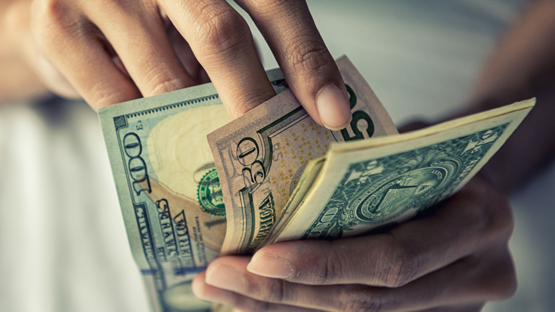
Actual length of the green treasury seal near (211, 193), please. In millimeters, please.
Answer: 16 mm
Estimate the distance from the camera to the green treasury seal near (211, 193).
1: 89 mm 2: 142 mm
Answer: 2
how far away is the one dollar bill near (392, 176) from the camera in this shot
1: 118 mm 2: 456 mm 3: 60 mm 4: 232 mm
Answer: 1
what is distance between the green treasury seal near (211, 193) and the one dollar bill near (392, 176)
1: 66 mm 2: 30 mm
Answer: 1
